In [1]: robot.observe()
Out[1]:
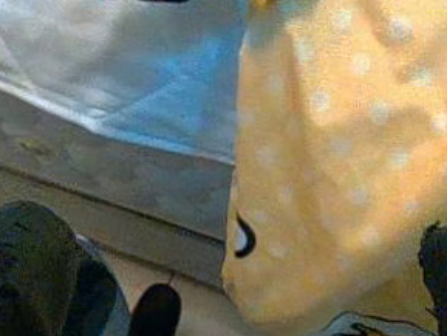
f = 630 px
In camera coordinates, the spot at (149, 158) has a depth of 20.1 inches.
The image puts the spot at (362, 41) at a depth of 12.9 inches.
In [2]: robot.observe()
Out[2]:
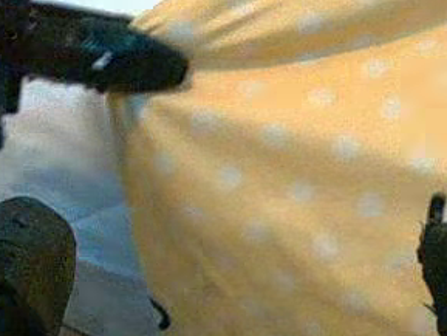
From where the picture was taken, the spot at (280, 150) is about 10.9 inches away.
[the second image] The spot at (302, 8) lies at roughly 11.2 inches from the camera.
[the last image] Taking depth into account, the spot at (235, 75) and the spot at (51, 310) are 8.6 inches apart.
